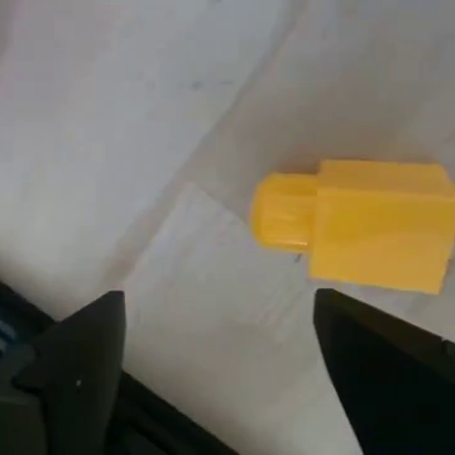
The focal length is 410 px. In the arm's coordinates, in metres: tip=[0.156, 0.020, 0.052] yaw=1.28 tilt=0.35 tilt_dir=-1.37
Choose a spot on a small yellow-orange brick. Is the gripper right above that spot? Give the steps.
Small yellow-orange brick: pixel (359, 225)
Going straight down, the gripper lands at: (245, 227)
Error right in the image ≈ 0.035 m
Error up in the image ≈ 0.013 m
Image right, in the arm's axes = (cos(yaw), sin(yaw)) = (cos(1.28), sin(1.28)) = (0.287, 0.958)
Image up, in the arm's axes = (-sin(yaw), cos(yaw)) = (-0.958, 0.287)
Move = error right × image right + error up × image up = 0.035 × (0.287, 0.958) + 0.013 × (-0.958, 0.287) = (-0.002, 0.037) m
New position = tip + move = (0.156, 0.020) + (-0.002, 0.037) = (0.154, 0.057) m
Distance to move = √((-0.002)² + 0.037²) = 0.037 m
Lined up (within 0.02 m)? 0.037 ≥ 0.02, so no
